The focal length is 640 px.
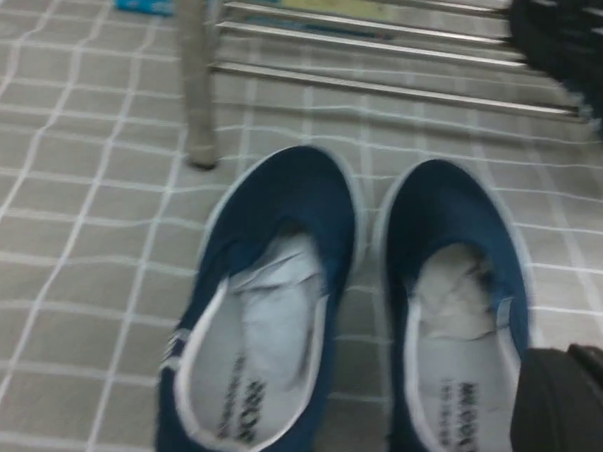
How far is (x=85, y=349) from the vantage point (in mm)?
325

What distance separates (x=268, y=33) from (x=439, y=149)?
0.180 metres

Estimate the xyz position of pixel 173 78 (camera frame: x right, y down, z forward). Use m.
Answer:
(-0.104, -0.120, 0.524)

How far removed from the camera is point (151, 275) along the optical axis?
36.7 centimetres

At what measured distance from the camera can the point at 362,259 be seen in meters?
0.396

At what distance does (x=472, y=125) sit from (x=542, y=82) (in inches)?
4.44

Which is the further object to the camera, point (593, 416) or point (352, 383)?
point (352, 383)

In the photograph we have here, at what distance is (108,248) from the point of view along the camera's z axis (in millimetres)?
379

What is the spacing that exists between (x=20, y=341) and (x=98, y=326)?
0.037m

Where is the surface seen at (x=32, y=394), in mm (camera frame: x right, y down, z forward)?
(-127, 80, 303)

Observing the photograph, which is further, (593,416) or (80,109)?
(80,109)

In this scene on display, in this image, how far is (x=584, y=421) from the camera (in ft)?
0.297

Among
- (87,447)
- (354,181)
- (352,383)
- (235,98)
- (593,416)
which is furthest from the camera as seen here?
(235,98)

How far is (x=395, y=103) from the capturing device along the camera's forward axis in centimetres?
54.0

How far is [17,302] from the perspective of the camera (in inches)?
13.49

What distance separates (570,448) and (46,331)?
0.977 ft

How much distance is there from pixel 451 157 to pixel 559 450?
41.9 centimetres

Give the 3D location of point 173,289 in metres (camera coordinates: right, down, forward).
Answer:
(-0.072, 0.036, 0.361)

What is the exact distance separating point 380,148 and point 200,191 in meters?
0.146

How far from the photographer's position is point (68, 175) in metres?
0.422

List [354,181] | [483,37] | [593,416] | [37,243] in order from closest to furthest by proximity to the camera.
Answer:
1. [593,416]
2. [37,243]
3. [354,181]
4. [483,37]

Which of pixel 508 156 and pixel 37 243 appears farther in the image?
pixel 508 156

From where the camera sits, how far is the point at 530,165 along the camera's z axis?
1.629 feet
